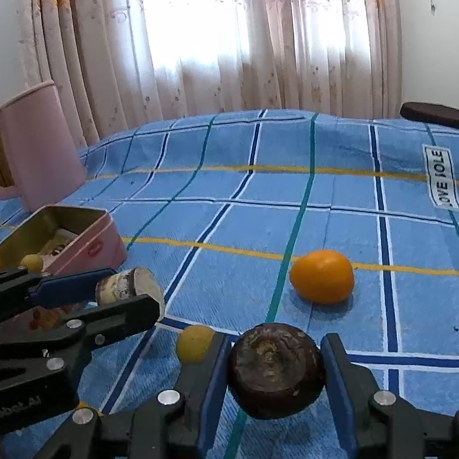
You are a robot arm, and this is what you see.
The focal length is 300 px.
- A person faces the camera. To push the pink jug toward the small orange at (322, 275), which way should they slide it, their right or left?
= left
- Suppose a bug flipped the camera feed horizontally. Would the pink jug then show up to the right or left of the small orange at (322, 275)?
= right
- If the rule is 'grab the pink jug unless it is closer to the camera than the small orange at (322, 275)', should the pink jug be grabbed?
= yes
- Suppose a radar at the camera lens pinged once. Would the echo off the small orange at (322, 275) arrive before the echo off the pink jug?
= yes
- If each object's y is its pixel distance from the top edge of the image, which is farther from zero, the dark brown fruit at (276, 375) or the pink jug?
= the dark brown fruit
